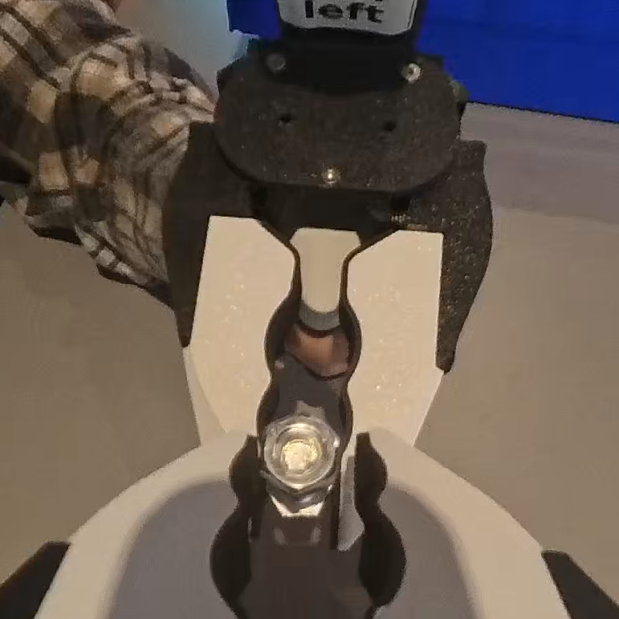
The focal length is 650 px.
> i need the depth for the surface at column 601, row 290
37.0 centimetres from the camera.
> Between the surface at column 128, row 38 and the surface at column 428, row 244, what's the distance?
Best guess: 23.4 centimetres.
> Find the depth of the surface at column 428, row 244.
Approximately 19.7 centimetres.
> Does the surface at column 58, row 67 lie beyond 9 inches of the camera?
Yes.
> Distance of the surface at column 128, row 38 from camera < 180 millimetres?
No.
